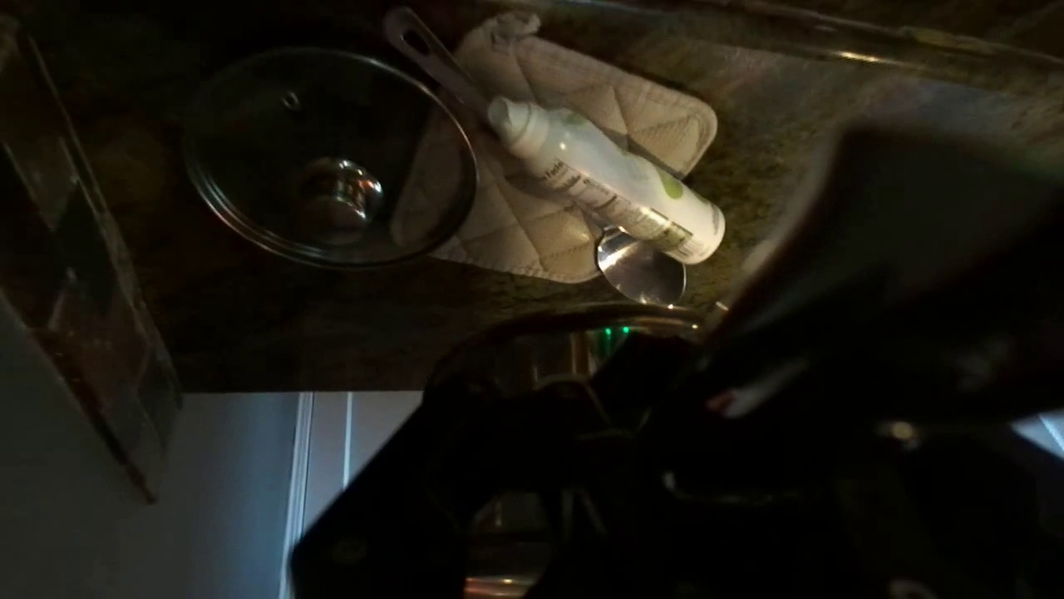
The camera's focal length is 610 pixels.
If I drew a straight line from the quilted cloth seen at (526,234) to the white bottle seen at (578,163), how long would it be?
Around 103 mm, point to point.
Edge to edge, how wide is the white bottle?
Looks like 46 mm.
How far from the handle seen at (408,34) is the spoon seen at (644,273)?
It's about 280 mm.
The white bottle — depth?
I'd say 395 mm.
